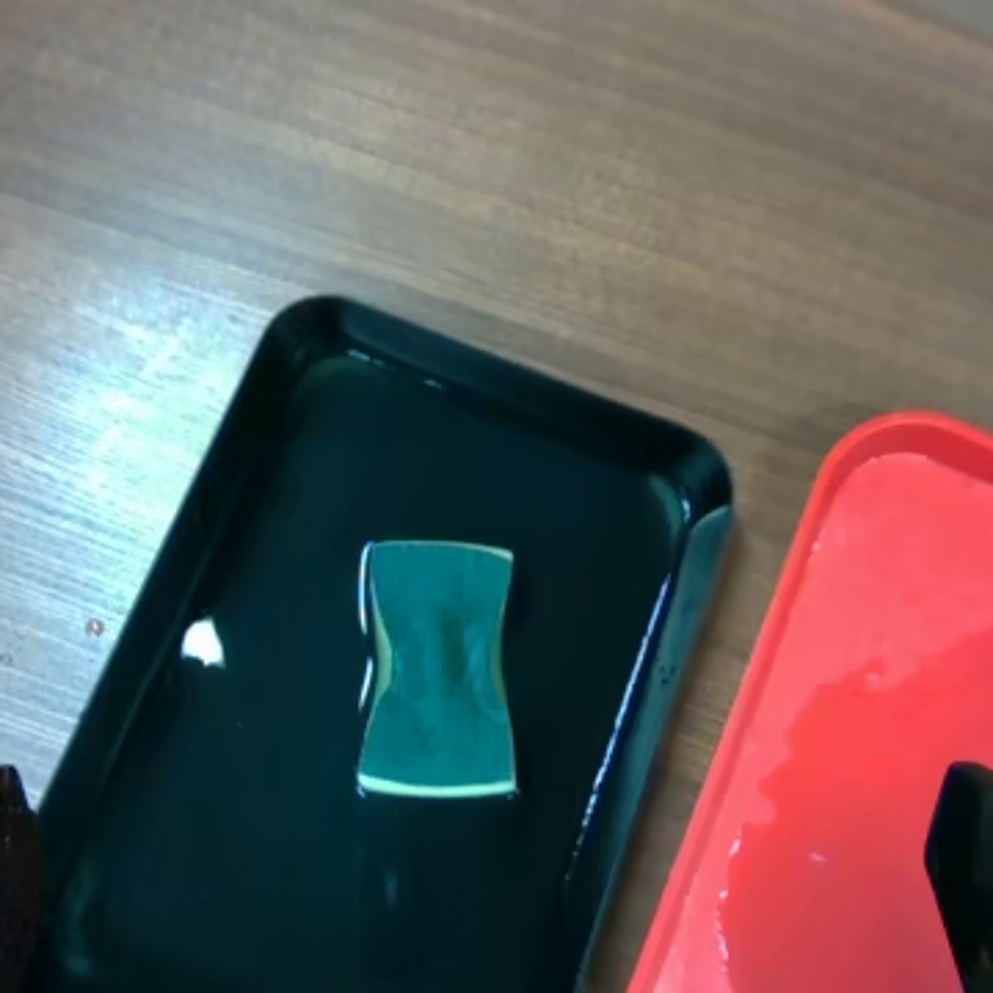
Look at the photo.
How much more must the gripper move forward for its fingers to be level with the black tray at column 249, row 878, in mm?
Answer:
approximately 161 millimetres
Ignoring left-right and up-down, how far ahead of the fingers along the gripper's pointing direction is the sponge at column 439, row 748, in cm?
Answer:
approximately 17.4 centimetres
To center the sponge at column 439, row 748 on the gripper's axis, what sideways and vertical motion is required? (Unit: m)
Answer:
0.016 metres to the left / 0.146 metres down
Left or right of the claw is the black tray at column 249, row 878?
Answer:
left
